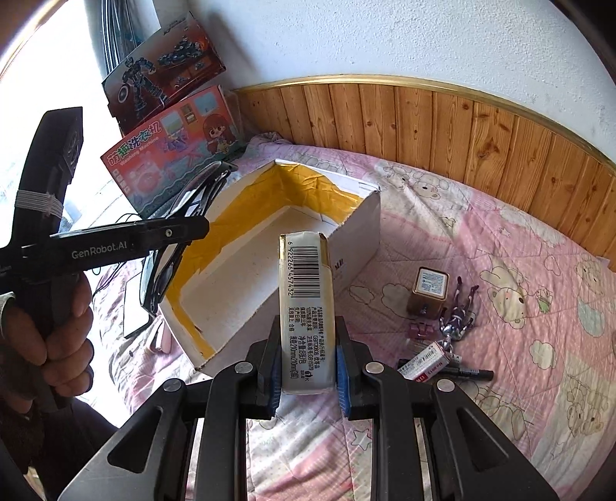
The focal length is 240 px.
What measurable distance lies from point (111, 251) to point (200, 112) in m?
0.80

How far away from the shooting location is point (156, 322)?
0.36 meters

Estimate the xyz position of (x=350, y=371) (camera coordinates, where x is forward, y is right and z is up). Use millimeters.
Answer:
(78, 15, -39)

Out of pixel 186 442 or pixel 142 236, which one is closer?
pixel 186 442

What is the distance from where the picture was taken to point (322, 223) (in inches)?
17.39

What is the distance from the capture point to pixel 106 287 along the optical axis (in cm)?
47.2

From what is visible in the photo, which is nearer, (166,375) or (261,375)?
(261,375)

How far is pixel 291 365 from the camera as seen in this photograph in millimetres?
90

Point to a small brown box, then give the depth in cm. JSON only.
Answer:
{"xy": [429, 292], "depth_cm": 26.3}

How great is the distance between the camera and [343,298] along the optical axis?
1.110 feet

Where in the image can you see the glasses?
(157, 278)

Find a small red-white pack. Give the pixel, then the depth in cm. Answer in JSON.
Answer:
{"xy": [425, 362], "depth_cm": 21.4}

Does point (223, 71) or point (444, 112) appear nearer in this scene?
point (444, 112)

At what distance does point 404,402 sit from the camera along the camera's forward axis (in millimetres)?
60

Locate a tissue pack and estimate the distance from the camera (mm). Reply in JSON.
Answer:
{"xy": [306, 305], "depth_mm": 100}

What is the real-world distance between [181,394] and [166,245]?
0.12 metres

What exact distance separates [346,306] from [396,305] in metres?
0.07

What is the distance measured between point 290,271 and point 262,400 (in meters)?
0.06

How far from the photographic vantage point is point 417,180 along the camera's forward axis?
48.3cm

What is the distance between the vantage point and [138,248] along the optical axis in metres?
0.11

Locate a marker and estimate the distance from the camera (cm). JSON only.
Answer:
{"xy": [466, 371], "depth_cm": 21.8}

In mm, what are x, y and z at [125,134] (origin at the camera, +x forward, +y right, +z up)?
(570, -658, 458)
